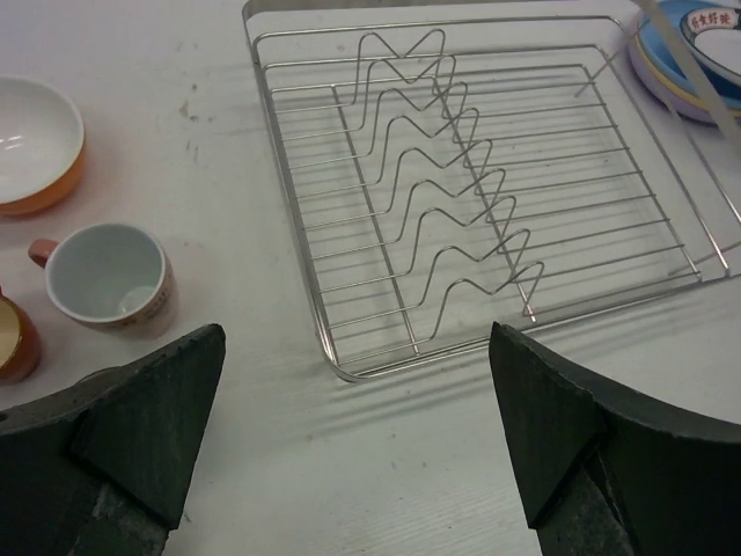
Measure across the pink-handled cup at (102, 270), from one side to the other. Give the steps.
Physical size ≈ 6.8 cm
Opposite edges: (102, 224), (102, 329)
Size in pixels = 329 - 224 = 105 px
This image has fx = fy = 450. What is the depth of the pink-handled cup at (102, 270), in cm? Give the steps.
Distance = focal length · physical size / size in pixels = 450 · 6.8 / 105 = 29.1 cm
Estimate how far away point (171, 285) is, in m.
0.302
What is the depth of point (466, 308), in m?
0.403
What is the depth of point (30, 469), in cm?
6.9
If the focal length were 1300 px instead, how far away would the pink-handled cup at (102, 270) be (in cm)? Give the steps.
Distance = focal length · physical size / size in pixels = 1300 · 6.8 / 105 = 84.2 cm
